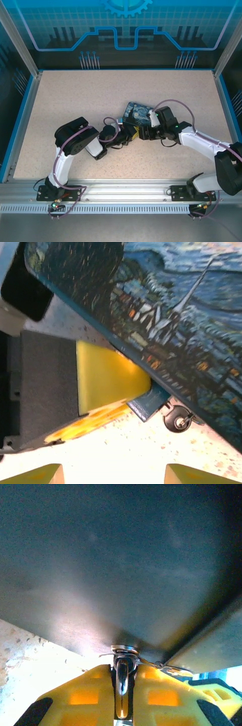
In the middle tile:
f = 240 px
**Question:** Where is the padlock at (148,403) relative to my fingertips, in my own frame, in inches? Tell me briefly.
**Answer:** 0.7 inches right, 0.5 inches up and 1.4 inches forward, gripper frame.

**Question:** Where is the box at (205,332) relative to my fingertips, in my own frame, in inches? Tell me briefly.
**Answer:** 1.3 inches right, 2.1 inches up and 0.5 inches forward, gripper frame.

